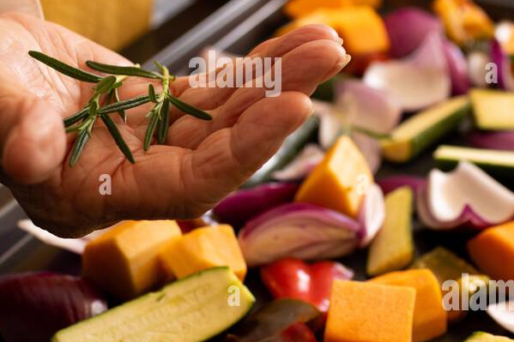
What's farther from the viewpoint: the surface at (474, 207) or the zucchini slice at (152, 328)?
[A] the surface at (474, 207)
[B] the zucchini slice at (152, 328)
A

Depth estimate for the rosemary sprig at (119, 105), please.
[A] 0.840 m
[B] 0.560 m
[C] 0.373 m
B

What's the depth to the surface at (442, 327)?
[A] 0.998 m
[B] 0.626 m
B

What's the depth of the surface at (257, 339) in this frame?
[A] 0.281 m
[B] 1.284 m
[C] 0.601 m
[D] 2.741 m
C

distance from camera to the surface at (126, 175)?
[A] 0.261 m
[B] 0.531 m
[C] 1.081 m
B

